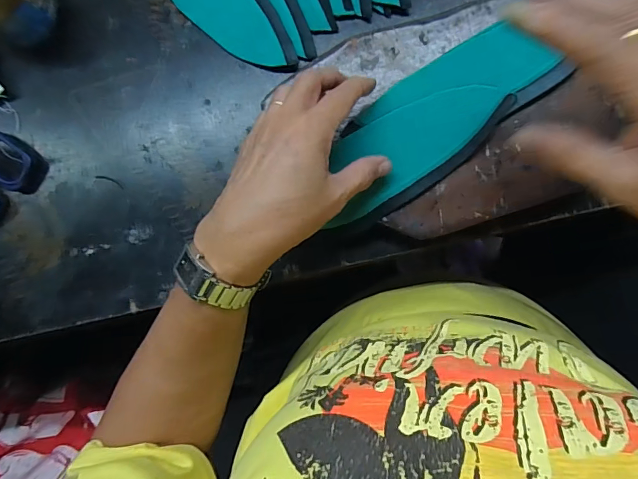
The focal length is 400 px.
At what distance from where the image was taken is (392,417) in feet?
0.68

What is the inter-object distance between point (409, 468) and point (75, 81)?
403mm

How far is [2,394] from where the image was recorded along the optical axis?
564 mm

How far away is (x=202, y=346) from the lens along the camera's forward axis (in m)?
0.27

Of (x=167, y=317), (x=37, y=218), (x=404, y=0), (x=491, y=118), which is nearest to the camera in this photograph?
(x=167, y=317)

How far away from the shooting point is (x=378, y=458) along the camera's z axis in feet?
0.62

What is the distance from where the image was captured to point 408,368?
245 millimetres

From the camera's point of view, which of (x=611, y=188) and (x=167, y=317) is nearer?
(x=611, y=188)

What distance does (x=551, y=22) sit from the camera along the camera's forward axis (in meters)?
0.19

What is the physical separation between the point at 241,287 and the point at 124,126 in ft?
0.70

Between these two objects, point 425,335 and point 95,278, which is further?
point 95,278

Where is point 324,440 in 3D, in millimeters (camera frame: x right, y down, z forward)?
(3, 97, 204)

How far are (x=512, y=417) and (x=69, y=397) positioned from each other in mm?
566

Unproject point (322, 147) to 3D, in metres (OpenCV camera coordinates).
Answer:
(0.002, -0.058, 0.248)

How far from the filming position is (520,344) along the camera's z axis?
0.27 metres

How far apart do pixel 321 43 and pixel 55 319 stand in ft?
1.11

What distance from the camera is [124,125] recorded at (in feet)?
1.19

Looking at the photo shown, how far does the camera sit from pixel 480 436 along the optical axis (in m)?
0.20

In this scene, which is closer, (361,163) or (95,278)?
(361,163)

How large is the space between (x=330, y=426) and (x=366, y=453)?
0.02 metres

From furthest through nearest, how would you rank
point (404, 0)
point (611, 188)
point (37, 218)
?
point (37, 218) > point (404, 0) > point (611, 188)

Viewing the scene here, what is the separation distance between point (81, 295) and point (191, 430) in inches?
6.21

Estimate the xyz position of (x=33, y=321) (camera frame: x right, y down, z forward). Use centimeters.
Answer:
(-25.1, 7.0, 37.2)
